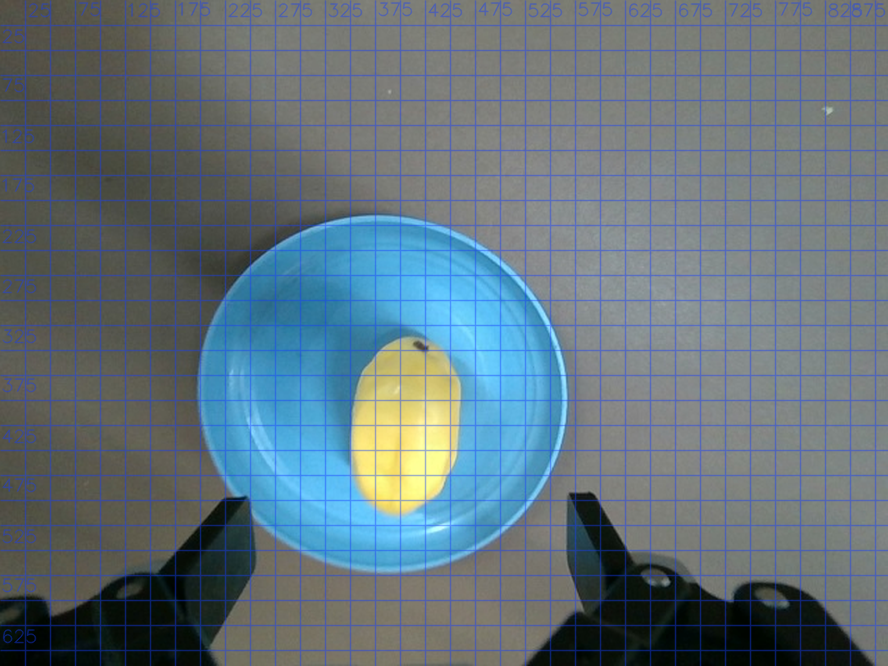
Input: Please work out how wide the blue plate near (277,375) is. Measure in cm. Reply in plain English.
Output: Maybe 19.7cm.
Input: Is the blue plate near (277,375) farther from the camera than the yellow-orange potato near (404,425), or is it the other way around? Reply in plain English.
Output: That would be the blue plate.
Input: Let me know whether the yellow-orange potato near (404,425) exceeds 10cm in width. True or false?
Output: False
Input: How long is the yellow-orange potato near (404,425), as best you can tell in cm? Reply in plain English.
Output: Roughly 8.7cm at its longest.
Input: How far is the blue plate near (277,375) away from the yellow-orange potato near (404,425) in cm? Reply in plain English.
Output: The distance is about 9.3cm.
